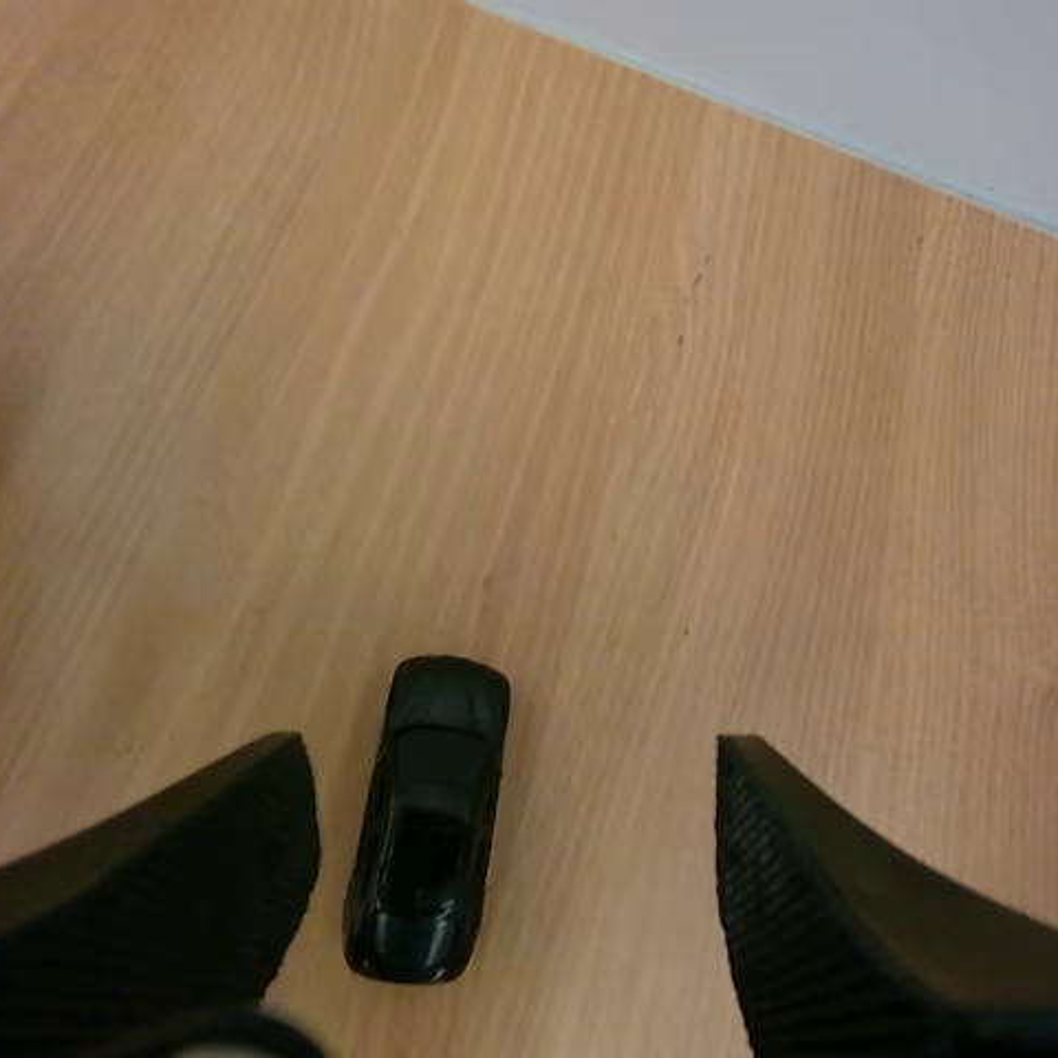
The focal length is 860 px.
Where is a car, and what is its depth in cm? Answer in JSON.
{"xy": [413, 915], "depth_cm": 17.0}
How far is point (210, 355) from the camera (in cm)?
21.9
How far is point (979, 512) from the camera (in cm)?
26.1
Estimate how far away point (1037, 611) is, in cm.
25.5
